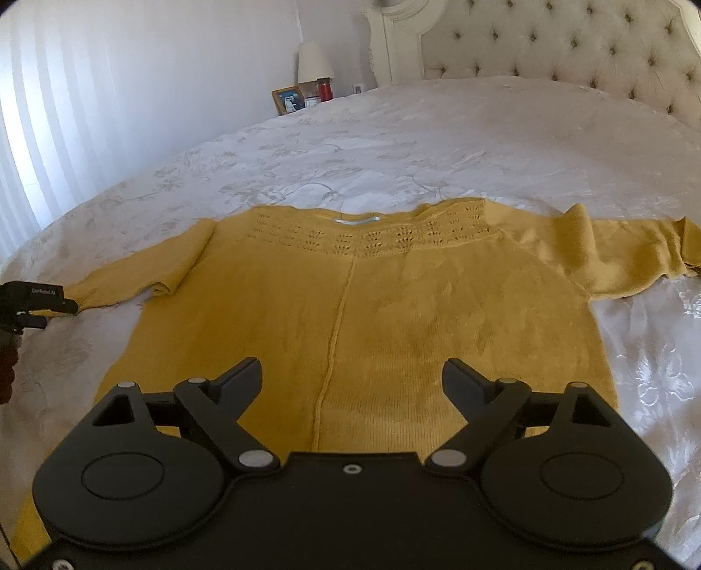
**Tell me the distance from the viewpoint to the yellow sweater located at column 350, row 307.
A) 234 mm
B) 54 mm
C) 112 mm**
A)

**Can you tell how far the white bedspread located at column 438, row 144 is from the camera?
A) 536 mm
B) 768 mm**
A)

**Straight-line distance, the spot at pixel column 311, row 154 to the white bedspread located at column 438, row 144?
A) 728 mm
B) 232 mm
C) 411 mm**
B)

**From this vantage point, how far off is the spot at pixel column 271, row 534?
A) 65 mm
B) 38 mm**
B)

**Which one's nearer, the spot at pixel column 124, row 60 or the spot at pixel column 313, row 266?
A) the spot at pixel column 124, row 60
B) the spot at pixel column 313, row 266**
B)

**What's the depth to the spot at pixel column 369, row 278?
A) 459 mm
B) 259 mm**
B)

